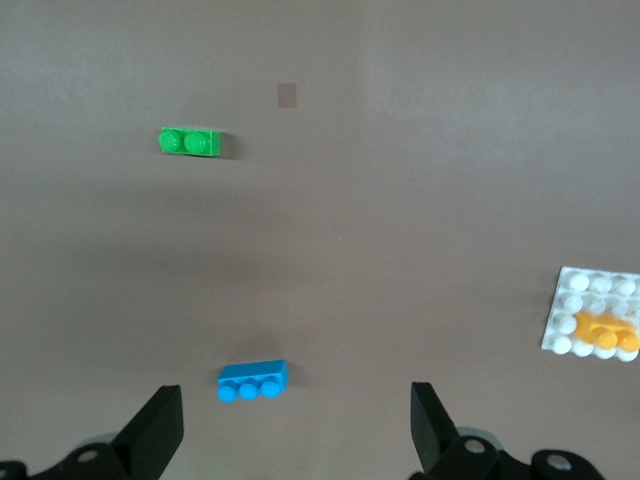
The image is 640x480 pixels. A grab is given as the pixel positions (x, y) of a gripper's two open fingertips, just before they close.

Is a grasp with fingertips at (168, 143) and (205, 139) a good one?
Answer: No

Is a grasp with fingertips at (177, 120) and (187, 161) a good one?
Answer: Yes

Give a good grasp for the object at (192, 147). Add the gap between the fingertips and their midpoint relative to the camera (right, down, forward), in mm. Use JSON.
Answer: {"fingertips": [[192, 121], [193, 161]], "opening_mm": 50, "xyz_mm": [-168, -133, 500]}

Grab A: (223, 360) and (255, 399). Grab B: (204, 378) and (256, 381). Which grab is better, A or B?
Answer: A

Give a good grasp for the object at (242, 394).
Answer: [[249, 356], [256, 399]]

